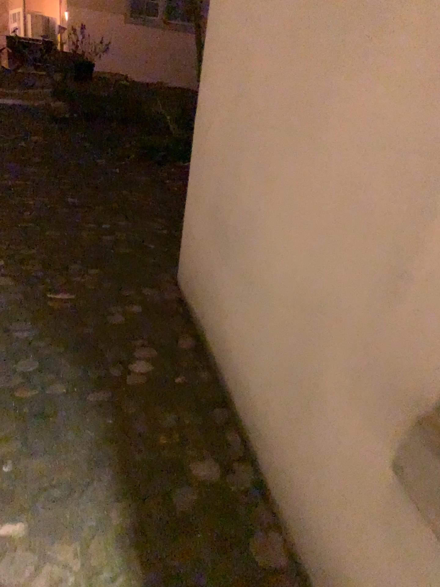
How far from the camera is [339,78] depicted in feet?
3.50

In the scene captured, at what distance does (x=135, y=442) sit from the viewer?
1.60 meters

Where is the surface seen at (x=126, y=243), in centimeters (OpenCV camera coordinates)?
(-58, -27, 301)

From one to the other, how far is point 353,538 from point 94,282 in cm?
182

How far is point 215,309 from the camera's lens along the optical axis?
6.35 ft

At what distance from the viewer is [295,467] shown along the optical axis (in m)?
1.30

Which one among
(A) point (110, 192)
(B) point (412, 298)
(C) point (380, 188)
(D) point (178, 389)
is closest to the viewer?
(B) point (412, 298)

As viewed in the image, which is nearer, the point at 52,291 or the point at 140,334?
the point at 140,334

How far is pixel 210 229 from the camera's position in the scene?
1989 millimetres

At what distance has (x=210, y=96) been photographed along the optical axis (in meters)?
1.98

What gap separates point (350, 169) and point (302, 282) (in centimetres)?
32

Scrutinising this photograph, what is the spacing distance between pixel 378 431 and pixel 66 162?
4.05m

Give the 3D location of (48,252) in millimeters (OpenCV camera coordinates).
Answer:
(-966, -197, 2744)

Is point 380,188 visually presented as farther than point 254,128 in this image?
No

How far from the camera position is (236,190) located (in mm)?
1704

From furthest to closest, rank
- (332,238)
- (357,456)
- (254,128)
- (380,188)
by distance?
(254,128)
(332,238)
(357,456)
(380,188)

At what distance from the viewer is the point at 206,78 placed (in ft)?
6.63

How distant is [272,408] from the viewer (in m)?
1.44

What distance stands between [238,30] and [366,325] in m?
1.17

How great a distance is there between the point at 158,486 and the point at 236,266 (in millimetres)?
754

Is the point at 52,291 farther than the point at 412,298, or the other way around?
the point at 52,291

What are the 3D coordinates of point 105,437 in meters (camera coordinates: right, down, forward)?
(-0.37, 0.49, 1.59)

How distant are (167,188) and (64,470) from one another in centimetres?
307
